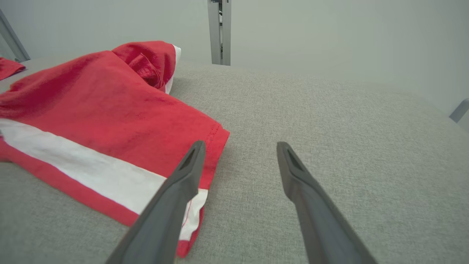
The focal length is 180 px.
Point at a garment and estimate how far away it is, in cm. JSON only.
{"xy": [100, 133], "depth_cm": 18.7}
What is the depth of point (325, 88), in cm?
34.3
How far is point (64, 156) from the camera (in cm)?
17.9
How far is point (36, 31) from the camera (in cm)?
76.3
